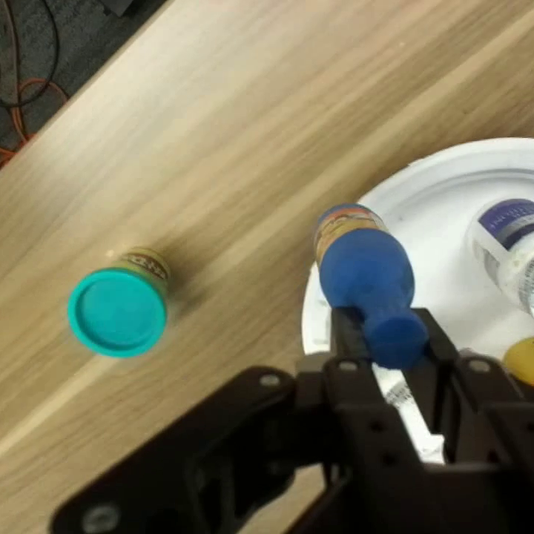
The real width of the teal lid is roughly 5.0 centimeters.
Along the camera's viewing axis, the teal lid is 28.7 centimeters out.
